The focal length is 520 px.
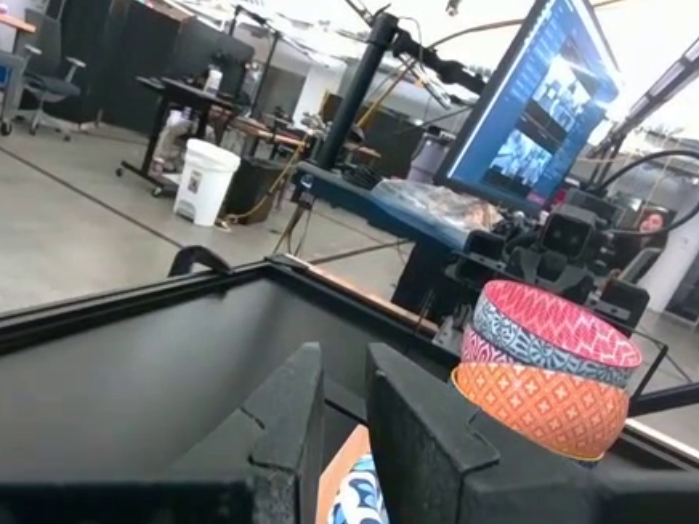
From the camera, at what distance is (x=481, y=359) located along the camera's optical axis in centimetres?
38.7

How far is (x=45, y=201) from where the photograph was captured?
302.1 centimetres

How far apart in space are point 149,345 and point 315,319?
10.68 inches

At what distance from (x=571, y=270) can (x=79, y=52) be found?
17.067 feet

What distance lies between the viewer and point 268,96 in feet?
16.326

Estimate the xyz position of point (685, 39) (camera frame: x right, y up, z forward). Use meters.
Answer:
(2.004, 1.337, 3.347)

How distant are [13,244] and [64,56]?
2.953 meters

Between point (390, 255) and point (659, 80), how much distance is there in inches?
85.31

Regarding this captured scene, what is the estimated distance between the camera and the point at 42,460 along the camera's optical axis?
297 mm

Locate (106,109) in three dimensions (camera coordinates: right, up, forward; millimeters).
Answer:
(-2400, 1504, 4928)

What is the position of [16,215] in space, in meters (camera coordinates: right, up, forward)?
(-1.827, 0.257, 2.676)

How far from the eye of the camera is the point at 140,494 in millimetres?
33

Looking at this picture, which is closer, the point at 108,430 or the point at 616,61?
the point at 108,430

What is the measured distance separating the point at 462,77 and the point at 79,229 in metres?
2.397

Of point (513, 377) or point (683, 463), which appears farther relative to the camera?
point (683, 463)

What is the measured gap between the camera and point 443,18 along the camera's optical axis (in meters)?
4.784

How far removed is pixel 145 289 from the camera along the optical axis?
54.9 centimetres

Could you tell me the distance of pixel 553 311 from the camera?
16.85 inches

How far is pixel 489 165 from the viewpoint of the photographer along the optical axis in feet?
3.632

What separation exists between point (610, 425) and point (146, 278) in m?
2.535

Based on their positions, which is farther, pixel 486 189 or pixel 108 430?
pixel 486 189

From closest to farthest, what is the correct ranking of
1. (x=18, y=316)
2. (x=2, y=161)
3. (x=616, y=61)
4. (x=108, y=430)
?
1. (x=108, y=430)
2. (x=18, y=316)
3. (x=616, y=61)
4. (x=2, y=161)

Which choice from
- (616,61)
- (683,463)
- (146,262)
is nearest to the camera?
(683,463)
